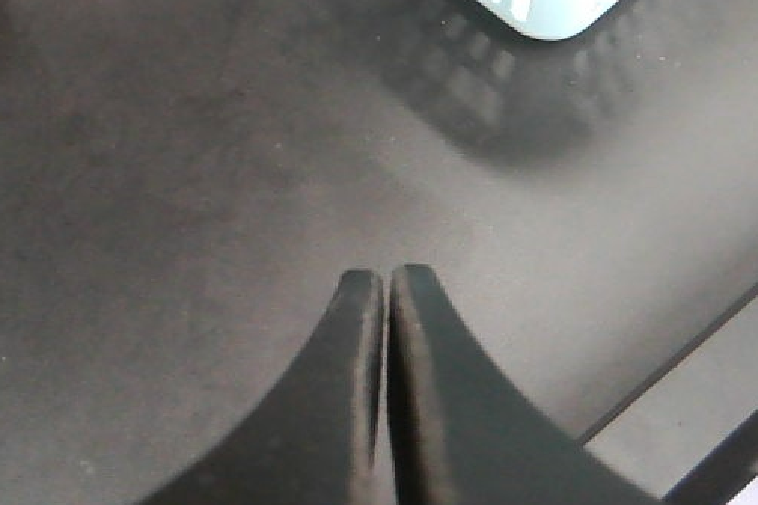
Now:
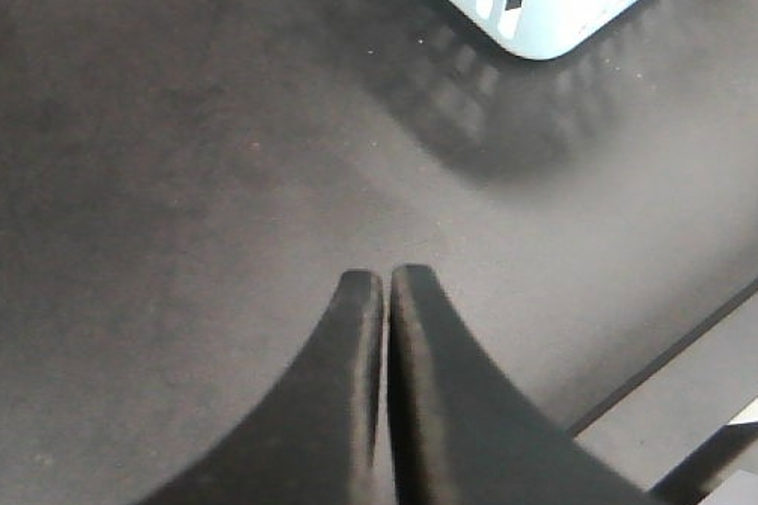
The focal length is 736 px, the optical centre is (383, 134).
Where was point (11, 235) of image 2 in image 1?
[44, 248]
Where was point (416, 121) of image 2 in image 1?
[435, 112]
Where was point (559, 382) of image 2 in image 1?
[593, 366]
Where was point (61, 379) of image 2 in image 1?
[100, 385]
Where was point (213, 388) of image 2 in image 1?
[248, 387]
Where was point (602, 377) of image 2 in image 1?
[636, 359]
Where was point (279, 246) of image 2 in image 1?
[305, 244]
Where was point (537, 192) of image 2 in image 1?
[561, 176]
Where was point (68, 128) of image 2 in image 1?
[93, 140]
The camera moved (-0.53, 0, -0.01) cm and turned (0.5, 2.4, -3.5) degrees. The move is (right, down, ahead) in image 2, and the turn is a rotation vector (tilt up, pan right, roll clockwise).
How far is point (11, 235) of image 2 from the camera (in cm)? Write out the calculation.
In image 1: (44, 248)
Lens distortion: small
With the camera's turn undone = (44, 248) rotated by (-0.5, -2.4, 3.5) degrees = (-1, 235)
Parallax in x = -1 − 11 = -12 px
Pixels from centre = -1 − 383 = -384 px
Depth = (focal length × move right − pixels from centre × move ahead) ÷ parallax = (736 × (-0.53) − (-384) × (-0.01)) ÷ (-12) = (-390.08 − 3.84) ÷ (-12) = -393.92 ÷ (-12) = 32.8 cm
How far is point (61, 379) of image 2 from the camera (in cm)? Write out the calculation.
In image 1: (100, 385)
Lens distortion: small
With the camera's turn undone = (100, 385) rotated by (-0.5, -2.4, 3.5) degrees = (48, 378)
Parallax in x = 48 − 61 = -13 px
Pixels from centre = 48 − 383 = -335 px
Depth = (focal length × move right − pixels from centre × move ahead) ÷ parallax = (736 × (-0.53) − (-335) × (-0.01)) ÷ (-13) = (-390.08 − 3.35) ÷ (-13) = -393.43 ÷ (-13) = 30.3 cm
